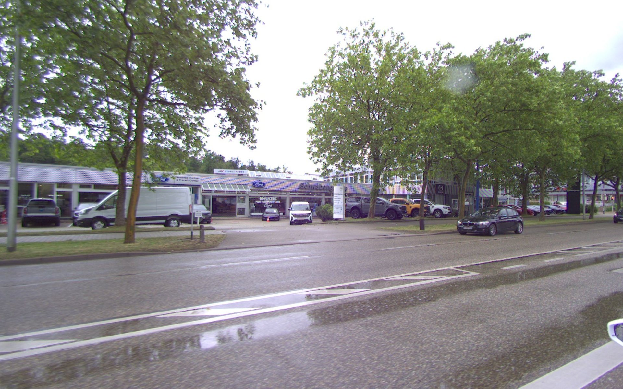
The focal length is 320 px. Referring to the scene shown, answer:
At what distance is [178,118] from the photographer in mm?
15384

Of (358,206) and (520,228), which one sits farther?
(358,206)

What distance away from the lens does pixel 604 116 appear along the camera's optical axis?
24.7 meters

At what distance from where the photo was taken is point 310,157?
21.4m

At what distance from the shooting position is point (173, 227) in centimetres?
1594

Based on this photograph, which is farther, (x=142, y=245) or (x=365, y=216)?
(x=365, y=216)

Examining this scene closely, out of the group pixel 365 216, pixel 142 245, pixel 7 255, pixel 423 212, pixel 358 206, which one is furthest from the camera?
pixel 423 212

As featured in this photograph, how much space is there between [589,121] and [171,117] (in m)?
28.4

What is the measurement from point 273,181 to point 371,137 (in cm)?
1792

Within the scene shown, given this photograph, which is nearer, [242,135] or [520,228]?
[242,135]

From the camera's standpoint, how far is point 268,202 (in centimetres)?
3618

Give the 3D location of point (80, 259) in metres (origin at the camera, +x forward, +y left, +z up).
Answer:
(8.75, 6.38, -1.66)

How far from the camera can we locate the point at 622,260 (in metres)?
8.17

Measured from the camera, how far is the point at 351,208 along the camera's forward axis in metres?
28.3

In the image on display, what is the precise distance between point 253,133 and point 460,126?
11565 mm

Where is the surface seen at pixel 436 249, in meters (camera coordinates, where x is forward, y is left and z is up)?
(10.18, -3.90, -1.60)

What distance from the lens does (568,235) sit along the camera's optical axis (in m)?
14.2

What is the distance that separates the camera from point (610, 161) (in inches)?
1270

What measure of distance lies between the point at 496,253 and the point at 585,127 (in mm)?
23420

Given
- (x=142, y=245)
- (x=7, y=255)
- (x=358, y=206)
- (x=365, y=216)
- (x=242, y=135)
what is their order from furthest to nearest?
(x=358, y=206) → (x=365, y=216) → (x=242, y=135) → (x=142, y=245) → (x=7, y=255)

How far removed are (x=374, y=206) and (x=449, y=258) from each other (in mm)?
18889

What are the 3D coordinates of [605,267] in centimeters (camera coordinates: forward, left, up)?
(724, -661, -155)

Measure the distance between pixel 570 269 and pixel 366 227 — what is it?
11.7 meters
